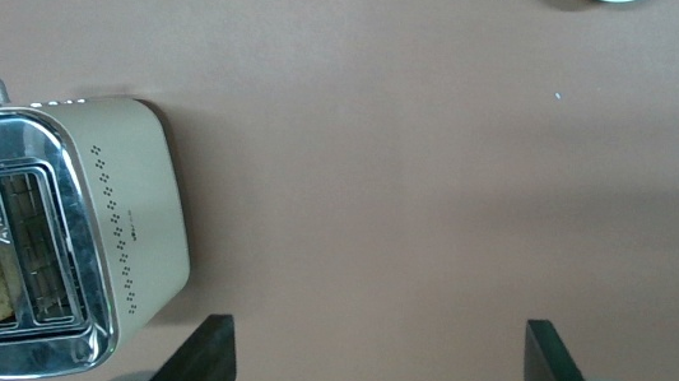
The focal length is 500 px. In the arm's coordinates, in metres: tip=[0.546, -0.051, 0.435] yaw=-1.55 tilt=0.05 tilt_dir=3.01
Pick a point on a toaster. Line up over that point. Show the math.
Toaster: pixel (94, 256)
Going straight down, the gripper lands at: (406, 162)
Error right in the image ≈ -0.277 m
Error up in the image ≈ -0.056 m
Image right, in the arm's axes = (cos(yaw), sin(yaw)) = (cos(-1.55), sin(-1.55)) = (0.021, -1.000)
Image up, in the arm's axes = (-sin(yaw), cos(yaw)) = (1.000, 0.021)
Move = error right * image right + error up * image up = -0.277 * (0.021, -1.000) + (-0.056) * (1.000, 0.021) = (-0.062, 0.276) m
Target = tip + move = (0.546, -0.051) + (-0.062, 0.276) = (0.484, 0.225) m
Distance to move = sqrt((-0.062)^2 + 0.276^2) = 0.283 m
Lined up to begin with (within 0.02 m)? 0.283 >= 0.02, so no
